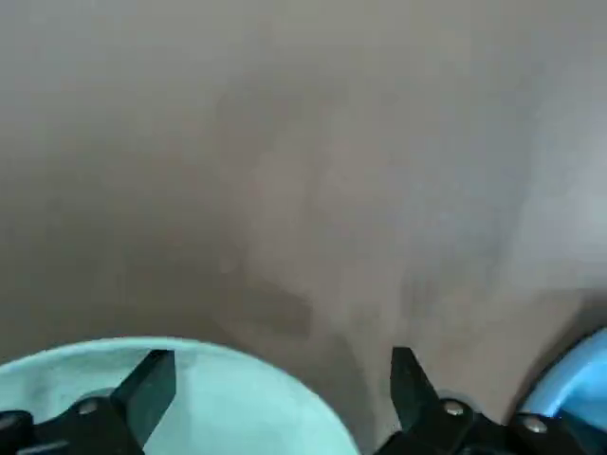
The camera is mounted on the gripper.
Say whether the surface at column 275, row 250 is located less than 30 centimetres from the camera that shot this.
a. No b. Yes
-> b.
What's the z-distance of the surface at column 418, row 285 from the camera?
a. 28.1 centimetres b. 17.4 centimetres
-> b.
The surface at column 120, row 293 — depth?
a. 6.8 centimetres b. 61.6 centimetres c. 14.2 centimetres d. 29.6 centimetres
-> c.
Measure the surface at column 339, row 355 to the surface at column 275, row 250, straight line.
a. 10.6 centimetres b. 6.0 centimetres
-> b.
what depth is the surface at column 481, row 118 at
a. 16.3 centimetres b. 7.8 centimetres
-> a.
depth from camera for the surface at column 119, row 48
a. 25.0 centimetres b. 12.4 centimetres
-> b.
